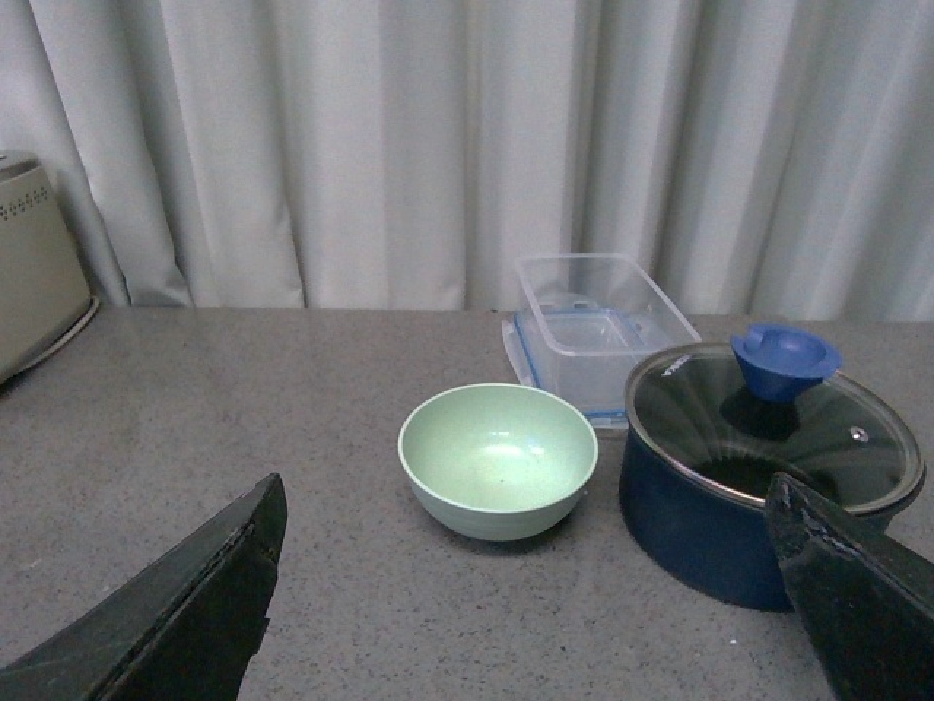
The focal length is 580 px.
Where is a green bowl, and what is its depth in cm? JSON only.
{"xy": [498, 459], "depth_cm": 45.5}
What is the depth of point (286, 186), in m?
0.65
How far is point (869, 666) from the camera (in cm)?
7.8
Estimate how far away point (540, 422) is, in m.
0.45
